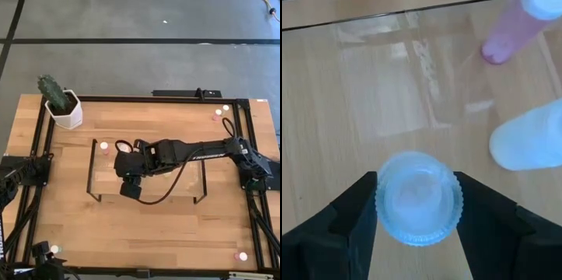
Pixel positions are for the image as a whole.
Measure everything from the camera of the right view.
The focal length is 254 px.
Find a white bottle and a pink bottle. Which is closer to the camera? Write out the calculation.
White bottle: pixel (551, 134), depth ≈ 11.7 cm
Pink bottle: pixel (512, 33), depth ≈ 15.2 cm
Compare the depths: 11.7 < 15.2
Answer: white bottle
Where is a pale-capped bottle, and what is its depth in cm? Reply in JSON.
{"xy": [418, 197], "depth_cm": 8.8}
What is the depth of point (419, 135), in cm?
17.3
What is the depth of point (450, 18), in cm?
18.9
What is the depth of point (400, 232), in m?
0.087
